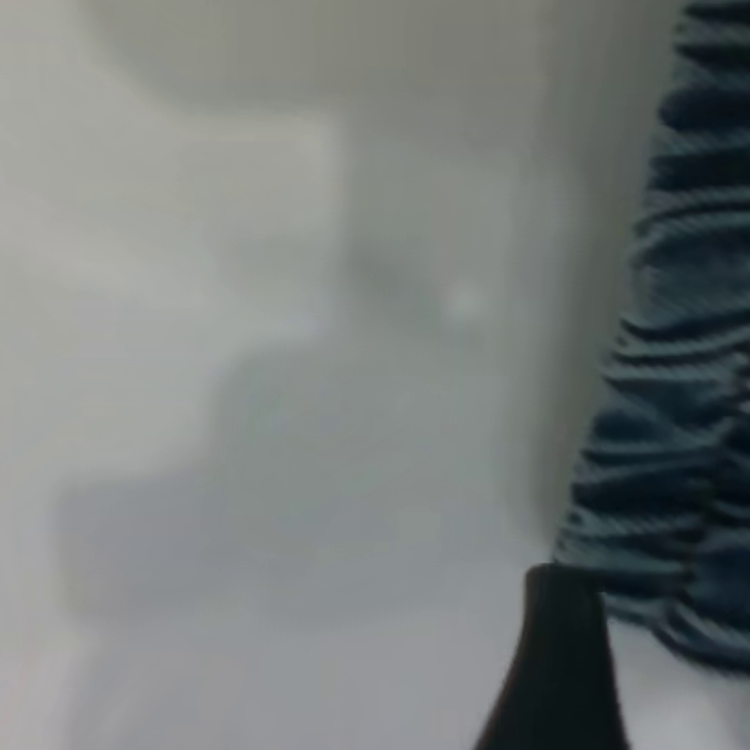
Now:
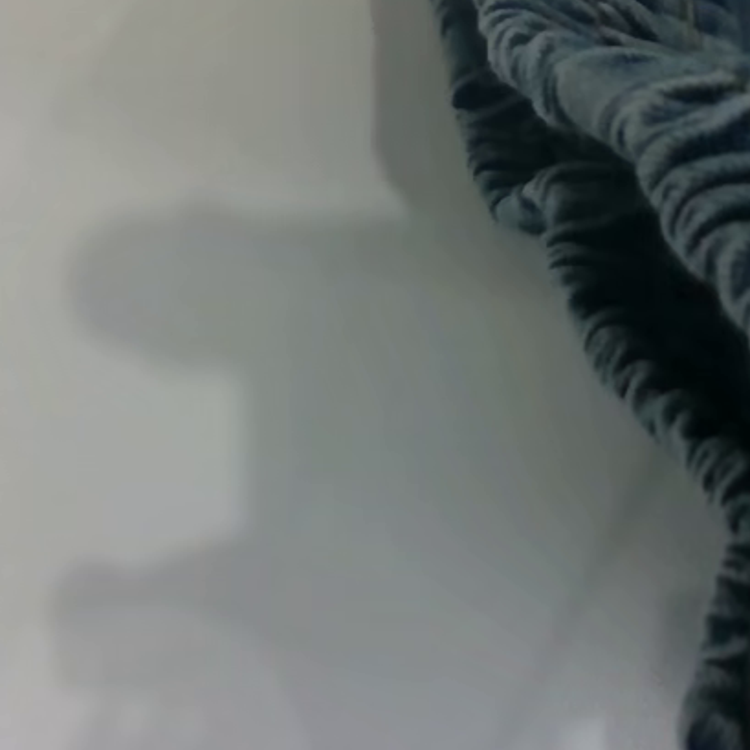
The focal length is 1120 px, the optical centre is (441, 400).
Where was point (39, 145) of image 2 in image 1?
out of view
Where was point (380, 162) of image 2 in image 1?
out of view
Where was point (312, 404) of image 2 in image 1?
out of view
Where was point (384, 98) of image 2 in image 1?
out of view
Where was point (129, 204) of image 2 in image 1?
out of view
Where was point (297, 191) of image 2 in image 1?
out of view
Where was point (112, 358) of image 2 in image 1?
out of view
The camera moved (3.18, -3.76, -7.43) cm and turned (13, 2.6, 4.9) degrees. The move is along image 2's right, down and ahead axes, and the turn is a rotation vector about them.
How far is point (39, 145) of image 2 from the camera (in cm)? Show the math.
Match in image 1: out of view, so can't triangulate
Depth by eye: about 22.3 cm
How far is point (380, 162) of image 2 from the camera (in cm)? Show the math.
Match in image 1: out of view, so can't triangulate
Depth by eye: about 23.3 cm
